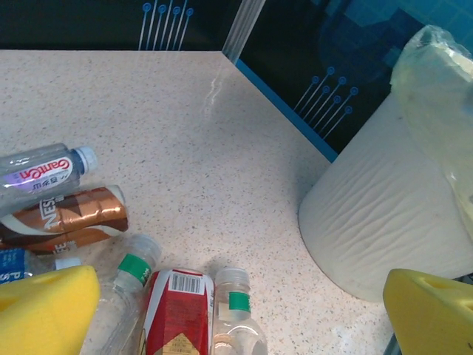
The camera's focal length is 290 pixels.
In image coordinates, is the red-labelled bottle at 176,314 located right or left of the brown-labelled bottle at 71,218? Answer in JSON.
=> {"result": "right"}
quick one: does the pink label move right or left to get to the red-labelled bottle at 176,314? Answer in JSON.
=> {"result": "right"}
To reach the brown-labelled bottle at 71,218, which vertical direction in the picture must the red-labelled bottle at 176,314 travel? Answer in JSON.
=> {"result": "up"}
On the screen, to get to the red-labelled bottle at 176,314, which vertical direction does the pink label need to take? Answer in JSON.
=> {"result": "down"}
